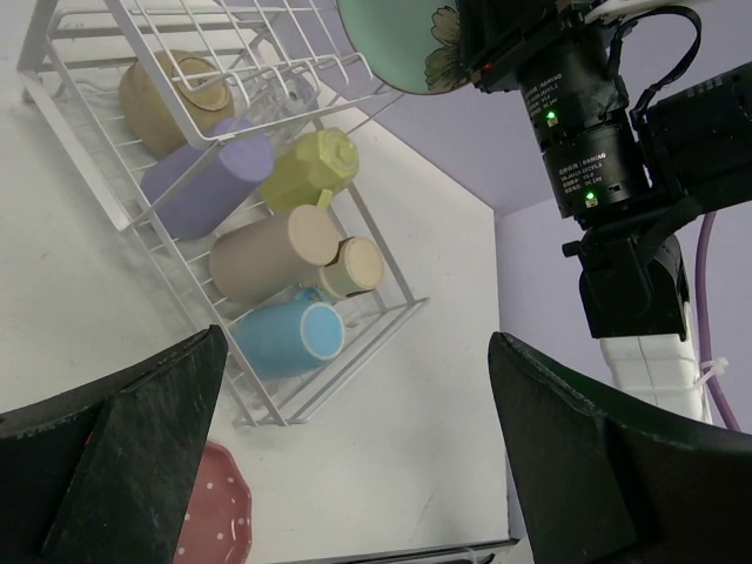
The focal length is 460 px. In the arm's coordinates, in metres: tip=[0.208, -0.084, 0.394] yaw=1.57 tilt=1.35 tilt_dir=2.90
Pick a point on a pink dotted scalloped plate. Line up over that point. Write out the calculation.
Pink dotted scalloped plate: at (215, 534)
Where the gripper would land: (53, 409)
Gap right in the picture ~ 0.166 m
Gap up in the picture ~ -0.111 m
Picture right, in the arm's axes = (cos(yaw), sin(yaw)) = (cos(1.57), sin(1.57)) = (0.001, 1.000)
Picture up, in the arm's axes = (-sin(yaw), cos(yaw)) = (-1.000, 0.001)
Move = gap right * picture right + gap up * picture up = 0.166 * (0.001, 1.000) + (-0.111) * (-1.000, 0.001) = (0.111, 0.166) m
Target = tip + move = (0.208, -0.084) + (0.111, 0.166) = (0.319, 0.082) m
Distance to move = sqrt(0.111**2 + 0.166**2) = 0.200 m
Lined up already (within 0.02 m)? 0.200 >= 0.02, so no
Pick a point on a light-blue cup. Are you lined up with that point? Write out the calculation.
Light-blue cup: at (288, 340)
Where the gripper would land: (53, 409)
Gap right in the picture ~ 0.151 m
Gap up in the picture ~ 0.069 m
Picture right, in the arm's axes = (cos(yaw), sin(yaw)) = (cos(1.57), sin(1.57)) = (0.001, 1.000)
Picture up, in the arm's axes = (-sin(yaw), cos(yaw)) = (-1.000, 0.001)
Move = gap right * picture right + gap up * picture up = 0.151 * (0.001, 1.000) + 0.069 * (-1.000, 0.001) = (-0.069, 0.151) m
Target = tip + move = (0.208, -0.084) + (-0.069, 0.151) = (0.139, 0.067) m
Distance to move = sqrt((-0.069)**2 + 0.151**2) = 0.166 m
Lined up (within 0.02 m)? 0.166 >= 0.02, so no
